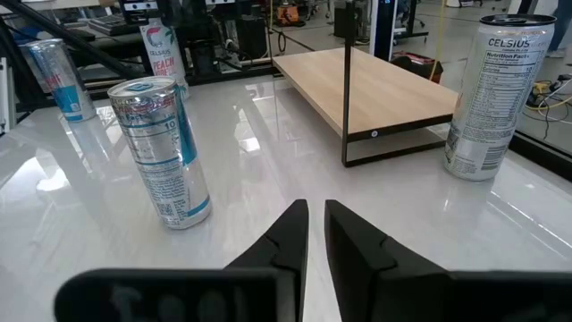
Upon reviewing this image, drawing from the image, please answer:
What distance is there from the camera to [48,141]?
1.590ft

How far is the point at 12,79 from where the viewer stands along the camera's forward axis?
0.563 m

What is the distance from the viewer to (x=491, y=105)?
0.273m

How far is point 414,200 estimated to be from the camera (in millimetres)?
304

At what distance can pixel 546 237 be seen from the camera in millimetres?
251

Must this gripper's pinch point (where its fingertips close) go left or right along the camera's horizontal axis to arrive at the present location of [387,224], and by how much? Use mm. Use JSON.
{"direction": "right", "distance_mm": 85}

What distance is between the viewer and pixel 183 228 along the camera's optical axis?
0.947ft

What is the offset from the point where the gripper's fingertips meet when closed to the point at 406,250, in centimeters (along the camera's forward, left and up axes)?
(-4.2, -1.7, -0.2)

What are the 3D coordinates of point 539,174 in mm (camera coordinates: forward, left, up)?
(329, -288, -14)

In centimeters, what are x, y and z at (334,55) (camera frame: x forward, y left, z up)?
(63.7, -10.3, 23.5)

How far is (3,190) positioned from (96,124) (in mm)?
207

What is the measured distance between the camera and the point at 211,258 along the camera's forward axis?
254 mm

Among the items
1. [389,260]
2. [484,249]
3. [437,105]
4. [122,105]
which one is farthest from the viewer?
[437,105]

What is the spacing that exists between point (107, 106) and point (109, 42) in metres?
0.590

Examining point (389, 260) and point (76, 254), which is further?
point (76, 254)

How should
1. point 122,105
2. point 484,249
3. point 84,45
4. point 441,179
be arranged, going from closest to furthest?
point 122,105
point 484,249
point 441,179
point 84,45

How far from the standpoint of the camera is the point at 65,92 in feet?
1.713

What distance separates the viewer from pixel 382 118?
0.359 meters

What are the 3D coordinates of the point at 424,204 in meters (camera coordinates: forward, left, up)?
(0.297, -0.141, -0.043)

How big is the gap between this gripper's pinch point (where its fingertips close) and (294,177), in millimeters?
244

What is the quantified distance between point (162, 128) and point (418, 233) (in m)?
0.242

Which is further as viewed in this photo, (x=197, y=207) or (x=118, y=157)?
(x=118, y=157)

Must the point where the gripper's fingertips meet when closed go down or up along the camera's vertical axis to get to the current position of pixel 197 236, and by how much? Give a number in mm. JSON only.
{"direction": "down", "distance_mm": 53}

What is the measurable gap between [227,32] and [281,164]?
1.381 ft

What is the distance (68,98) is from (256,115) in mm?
349

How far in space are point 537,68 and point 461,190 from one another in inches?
5.16

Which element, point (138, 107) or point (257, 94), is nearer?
point (138, 107)
